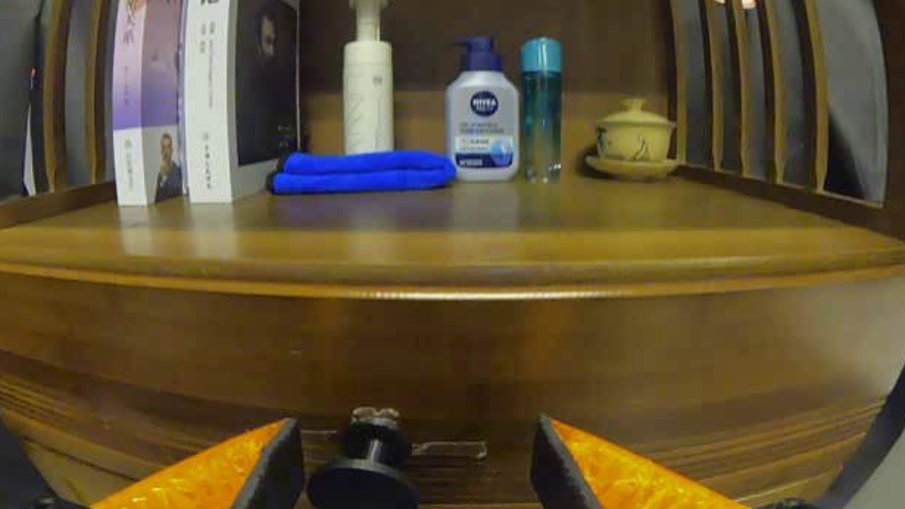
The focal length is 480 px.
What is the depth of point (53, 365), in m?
0.18
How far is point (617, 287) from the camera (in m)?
0.16
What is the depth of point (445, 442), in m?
0.17
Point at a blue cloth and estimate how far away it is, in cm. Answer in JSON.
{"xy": [402, 169], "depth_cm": 34.4}
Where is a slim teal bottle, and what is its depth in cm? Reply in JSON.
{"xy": [540, 128], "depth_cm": 39.7}
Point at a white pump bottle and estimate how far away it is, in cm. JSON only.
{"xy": [370, 52], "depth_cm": 37.9}
